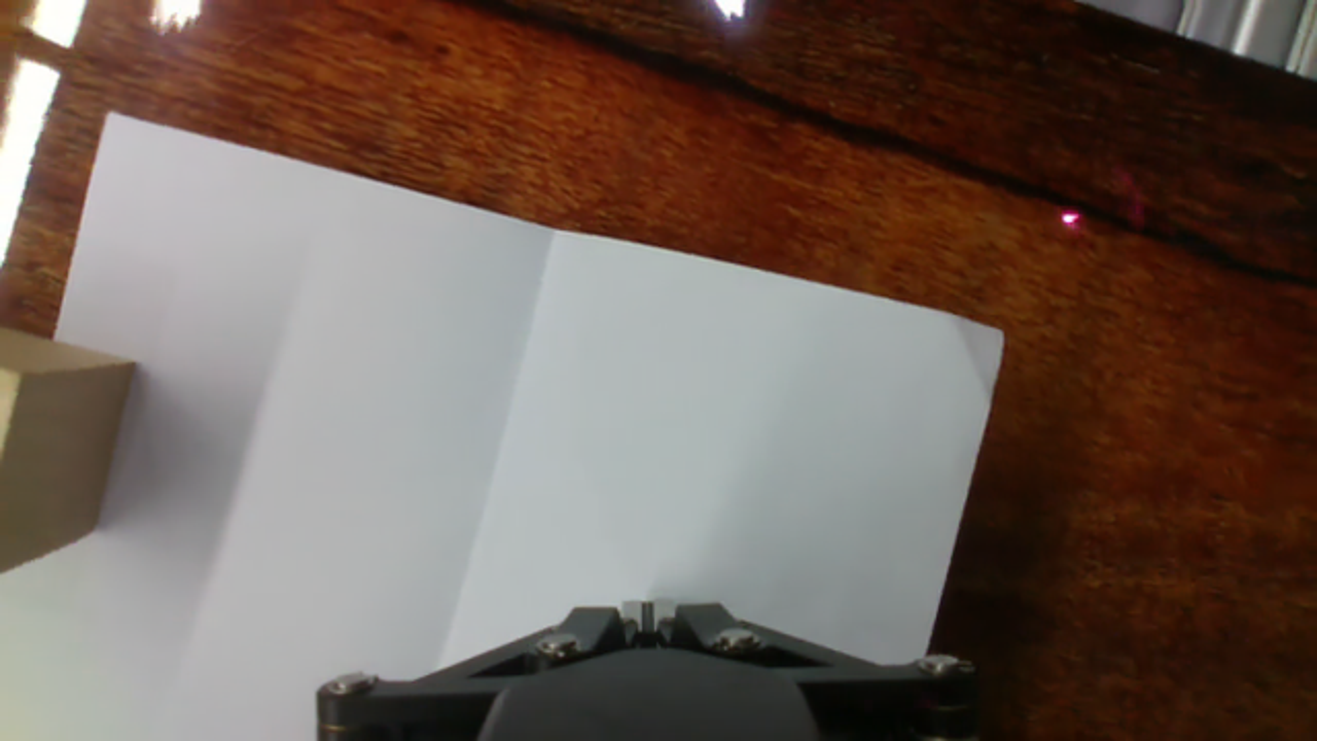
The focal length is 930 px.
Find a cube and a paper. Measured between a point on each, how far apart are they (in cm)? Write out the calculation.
Cube: pixel (50, 447), depth ≈ 27.0 cm
Paper: pixel (616, 474), depth ≈ 30.9 cm
Offset in the image plane ≈ 16.2 cm
Depth offset = 30.9 − 27.0 = 3.9 cm
Total distance = √(offset in the image plane² + depth offset²) = √(16.2² + 3.9²) = 16.7 cm
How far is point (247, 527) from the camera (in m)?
0.307
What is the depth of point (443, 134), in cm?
30.5
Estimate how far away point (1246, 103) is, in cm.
30.9
